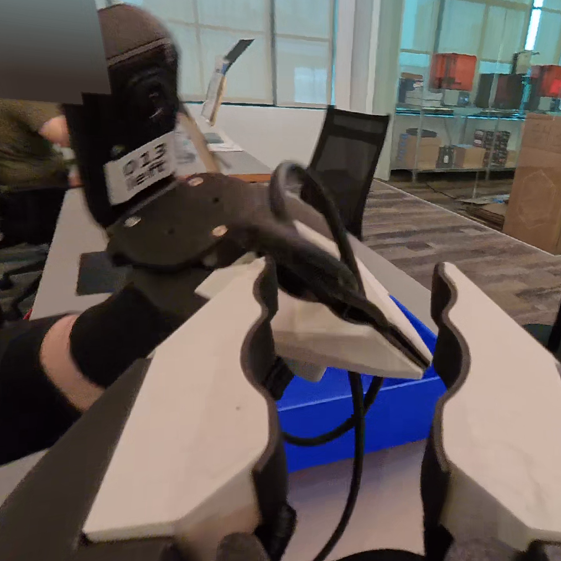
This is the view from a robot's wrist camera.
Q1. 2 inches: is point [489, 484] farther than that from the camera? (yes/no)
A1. yes

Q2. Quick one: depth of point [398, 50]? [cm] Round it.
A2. Roughly 492 centimetres from the viewpoint.

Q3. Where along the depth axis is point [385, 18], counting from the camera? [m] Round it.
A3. Roughly 4.85 metres.

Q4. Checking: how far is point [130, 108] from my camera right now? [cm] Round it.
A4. Looks like 19 centimetres.

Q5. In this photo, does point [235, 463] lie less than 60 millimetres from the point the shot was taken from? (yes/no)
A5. no

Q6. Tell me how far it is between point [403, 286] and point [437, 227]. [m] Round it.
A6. approx 3.04 metres

